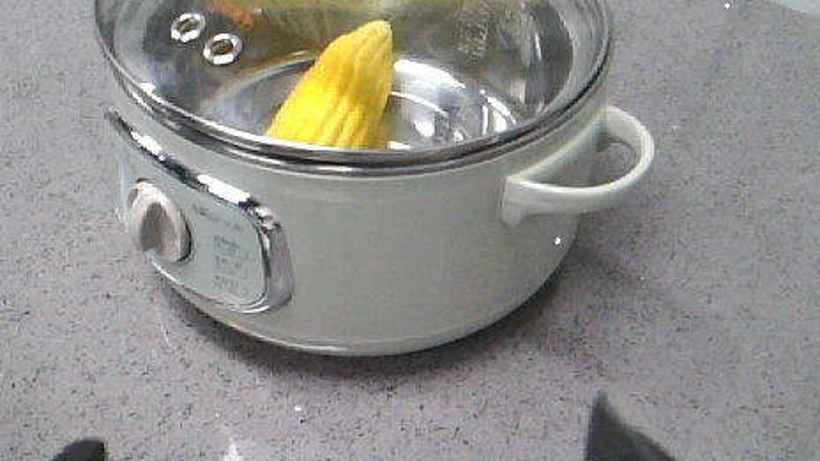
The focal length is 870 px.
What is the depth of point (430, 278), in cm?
37.7
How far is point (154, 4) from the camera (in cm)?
43.8
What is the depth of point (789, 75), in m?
0.613
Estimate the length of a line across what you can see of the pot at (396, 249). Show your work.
Real size: about 23.9 cm
Edges: (117, 193), (608, 29)
Size in the image = sqrt((608 - 117)^2 + (193 - 29)^2) = 518 px
